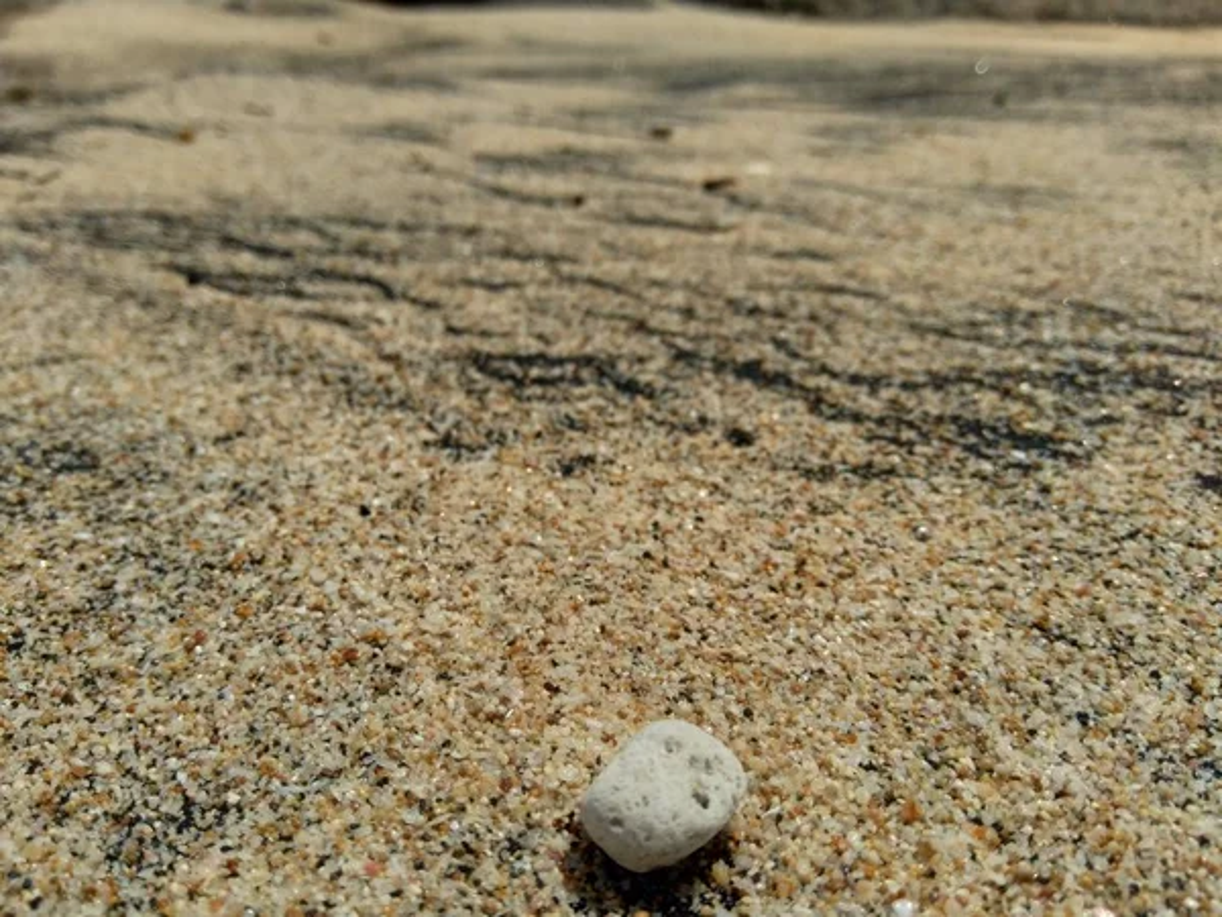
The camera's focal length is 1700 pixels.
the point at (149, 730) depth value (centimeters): 17
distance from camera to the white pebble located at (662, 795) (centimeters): 16
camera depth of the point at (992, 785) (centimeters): 17
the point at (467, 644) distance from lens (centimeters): 18
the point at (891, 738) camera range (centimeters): 17
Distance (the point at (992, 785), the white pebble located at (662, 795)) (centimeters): 3
